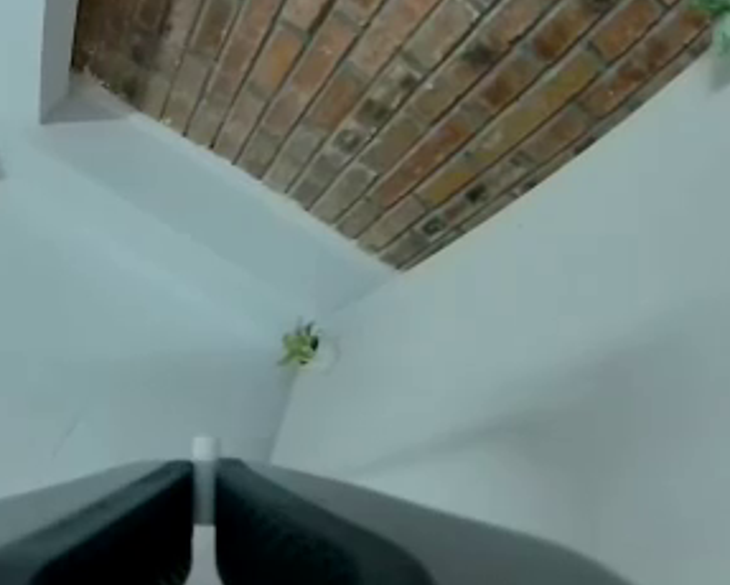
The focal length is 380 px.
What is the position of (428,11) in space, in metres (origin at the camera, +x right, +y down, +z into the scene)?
(0.114, -0.378, 0.487)

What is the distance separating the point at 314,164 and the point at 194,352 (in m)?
0.426

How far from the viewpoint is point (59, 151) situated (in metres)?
0.499

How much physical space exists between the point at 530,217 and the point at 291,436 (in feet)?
1.491

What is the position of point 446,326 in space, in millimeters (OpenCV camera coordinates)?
(96, 40, 480)

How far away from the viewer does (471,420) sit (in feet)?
1.265

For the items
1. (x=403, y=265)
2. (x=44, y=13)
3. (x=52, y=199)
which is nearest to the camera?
(x=44, y=13)

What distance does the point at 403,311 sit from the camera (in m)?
0.560

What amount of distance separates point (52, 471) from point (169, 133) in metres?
0.666

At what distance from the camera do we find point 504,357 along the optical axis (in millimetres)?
396

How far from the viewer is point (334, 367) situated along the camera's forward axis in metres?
0.617

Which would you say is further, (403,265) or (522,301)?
(403,265)

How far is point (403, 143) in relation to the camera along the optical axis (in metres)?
0.650

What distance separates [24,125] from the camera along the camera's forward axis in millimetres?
466

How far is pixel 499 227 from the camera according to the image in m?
0.483

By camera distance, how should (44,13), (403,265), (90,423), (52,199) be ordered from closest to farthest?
(44,13)
(90,423)
(52,199)
(403,265)

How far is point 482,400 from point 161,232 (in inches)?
21.75

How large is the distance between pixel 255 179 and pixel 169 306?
314mm

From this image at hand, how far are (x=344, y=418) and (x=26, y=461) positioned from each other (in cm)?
49.6

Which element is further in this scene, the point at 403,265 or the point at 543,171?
the point at 403,265

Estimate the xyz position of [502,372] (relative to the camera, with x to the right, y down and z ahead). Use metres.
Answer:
(0.133, 0.075, 0.389)

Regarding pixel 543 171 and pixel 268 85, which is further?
pixel 543 171

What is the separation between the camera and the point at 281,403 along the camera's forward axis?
0.762 metres
